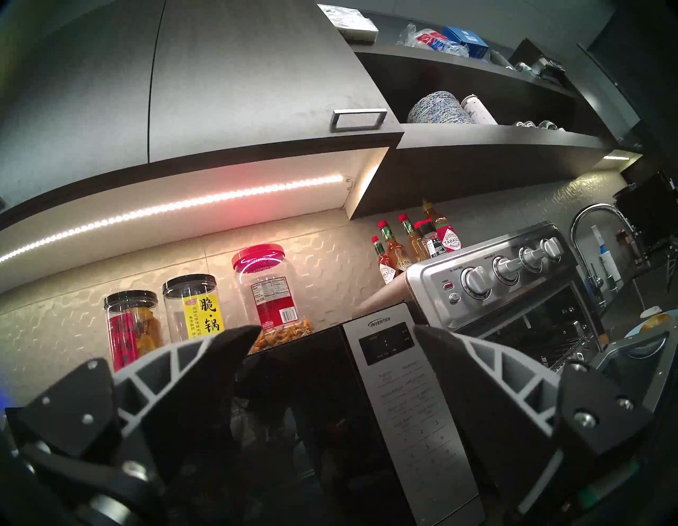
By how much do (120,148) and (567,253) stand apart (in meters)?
0.804

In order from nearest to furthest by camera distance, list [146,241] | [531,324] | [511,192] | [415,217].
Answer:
1. [531,324]
2. [146,241]
3. [415,217]
4. [511,192]

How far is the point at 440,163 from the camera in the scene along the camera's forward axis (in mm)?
664

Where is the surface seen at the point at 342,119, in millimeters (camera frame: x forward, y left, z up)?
(453, -9, 258)

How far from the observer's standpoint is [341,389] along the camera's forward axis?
0.251 m

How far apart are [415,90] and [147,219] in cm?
92.7

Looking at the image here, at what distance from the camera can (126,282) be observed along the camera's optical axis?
58.1 cm

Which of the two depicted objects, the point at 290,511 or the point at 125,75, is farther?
the point at 125,75

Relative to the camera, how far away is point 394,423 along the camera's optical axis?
250 millimetres

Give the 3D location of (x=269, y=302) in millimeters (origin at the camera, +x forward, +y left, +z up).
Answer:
(500, 134, -80)

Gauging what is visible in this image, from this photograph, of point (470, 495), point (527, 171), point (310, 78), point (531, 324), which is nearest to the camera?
point (470, 495)

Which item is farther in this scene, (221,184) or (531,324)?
(221,184)

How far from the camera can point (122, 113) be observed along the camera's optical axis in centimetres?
36.2

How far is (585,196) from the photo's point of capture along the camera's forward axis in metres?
1.303

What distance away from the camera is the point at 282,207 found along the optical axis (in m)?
0.684

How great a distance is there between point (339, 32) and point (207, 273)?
768mm

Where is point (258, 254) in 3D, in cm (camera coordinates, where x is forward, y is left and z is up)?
(54.7, 17.1, 1.5)

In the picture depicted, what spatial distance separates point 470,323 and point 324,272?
441 mm

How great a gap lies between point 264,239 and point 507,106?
1279 millimetres

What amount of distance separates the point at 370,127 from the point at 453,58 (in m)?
0.675

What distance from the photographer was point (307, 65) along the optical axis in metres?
0.505

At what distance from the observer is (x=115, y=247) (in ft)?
1.808
